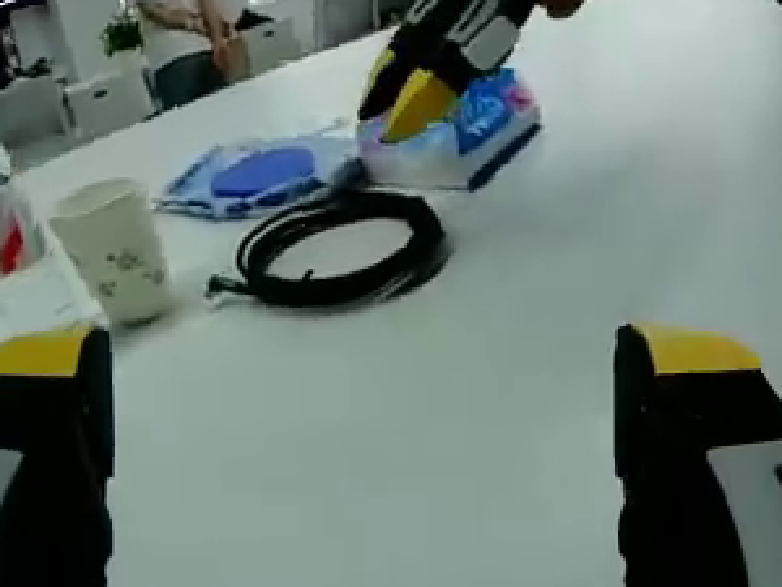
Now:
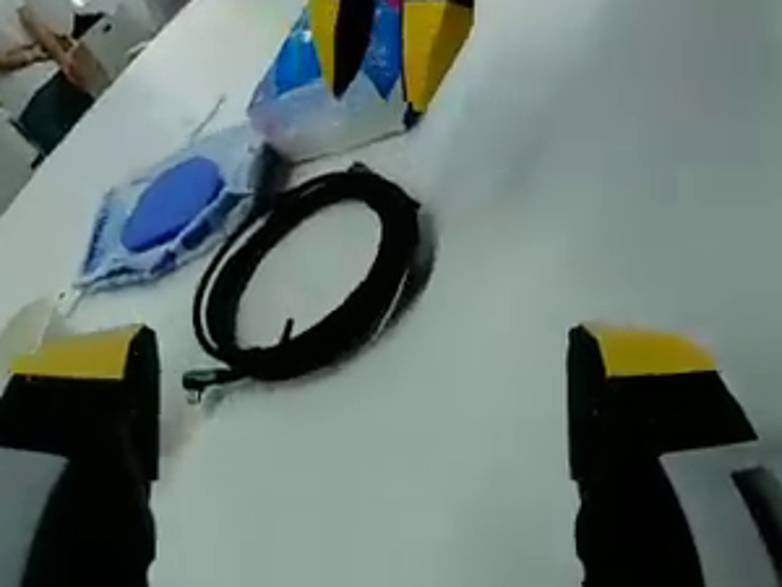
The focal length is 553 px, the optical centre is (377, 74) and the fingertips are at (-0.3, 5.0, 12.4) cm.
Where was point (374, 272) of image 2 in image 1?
[387, 261]
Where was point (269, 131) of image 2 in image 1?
[364, 151]
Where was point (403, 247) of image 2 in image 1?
[418, 254]
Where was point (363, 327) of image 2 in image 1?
[362, 291]
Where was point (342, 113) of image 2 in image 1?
[415, 156]
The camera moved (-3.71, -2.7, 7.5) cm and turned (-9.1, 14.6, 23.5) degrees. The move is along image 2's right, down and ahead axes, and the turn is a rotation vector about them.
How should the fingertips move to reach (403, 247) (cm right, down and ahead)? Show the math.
Same point in image 1: (418, 254)
Lens distortion: small
Corrected for the turn = (418, 254) rotated by (9.1, -14.6, -23.5) degrees = (330, 161)
Disparity in y = 161 − 247 = -86 px
Pixels from centre = 161 − 74 = 87 px
Depth = (focal length × move down − pixels from centre × move ahead) / disparity = (553 × (-2.7) − 87 × 7.5) / (-86) = (-1493.1 − 652.5) / (-86) = -2145.6 / (-86) = 24.9 cm
Right of the camera ≈ 1.2 cm
Down from the camera ≈ 8.0 cm
Offset = (right, down, depth) − fingertips = (1.2, 8.0, 24.9) − (-0.3, 5.0, 12.4) = (1.5, 3.0, 12.5) cm
Would the fingertips close on that exact spot? no
